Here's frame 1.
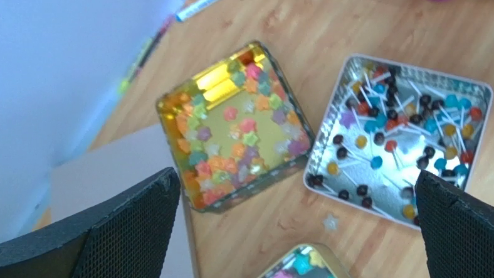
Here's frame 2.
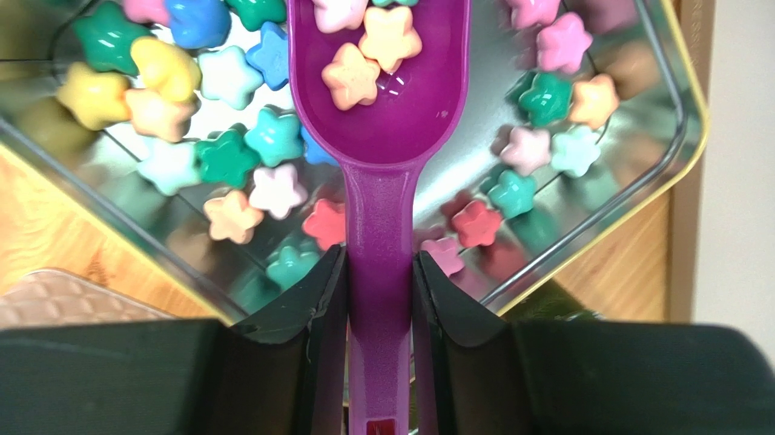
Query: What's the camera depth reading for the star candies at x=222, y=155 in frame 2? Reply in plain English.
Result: Its depth is about 6.0 in.
